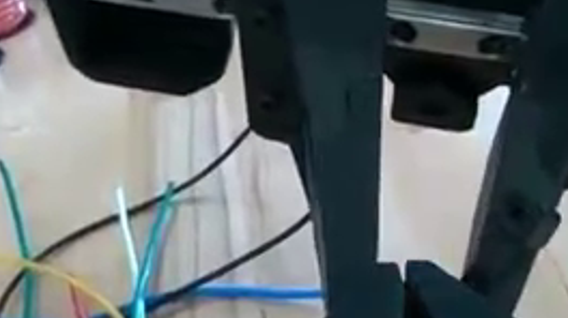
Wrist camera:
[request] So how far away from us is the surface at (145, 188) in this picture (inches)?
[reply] I'd say 11 inches.
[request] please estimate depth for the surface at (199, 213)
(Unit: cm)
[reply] 26 centimeters.
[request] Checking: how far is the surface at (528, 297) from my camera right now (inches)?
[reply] Roughly 8 inches from the viewpoint.
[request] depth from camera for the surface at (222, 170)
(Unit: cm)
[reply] It's about 28 centimeters away.
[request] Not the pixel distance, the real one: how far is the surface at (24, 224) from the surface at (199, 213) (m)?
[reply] It comes to 0.07 meters.
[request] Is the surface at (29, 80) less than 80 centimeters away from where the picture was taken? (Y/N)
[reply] Y
